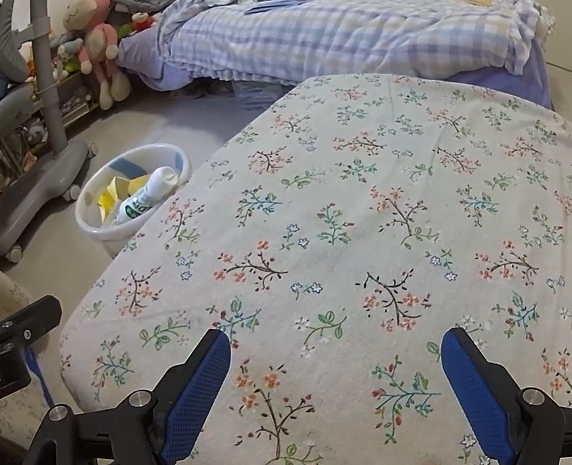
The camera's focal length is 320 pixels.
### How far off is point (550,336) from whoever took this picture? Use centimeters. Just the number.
17.0

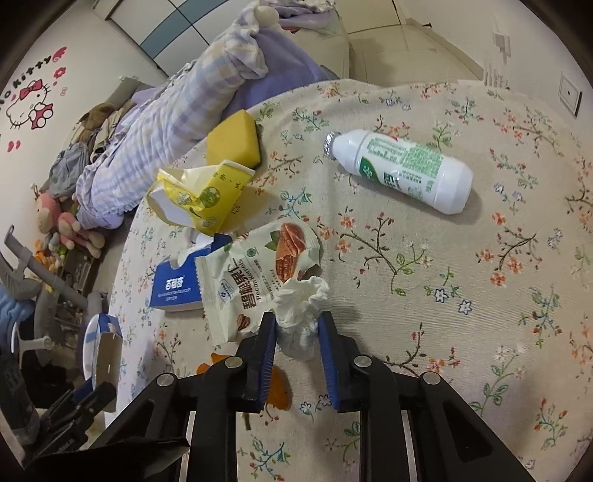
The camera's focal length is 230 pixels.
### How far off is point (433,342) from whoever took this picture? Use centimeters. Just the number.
11.1

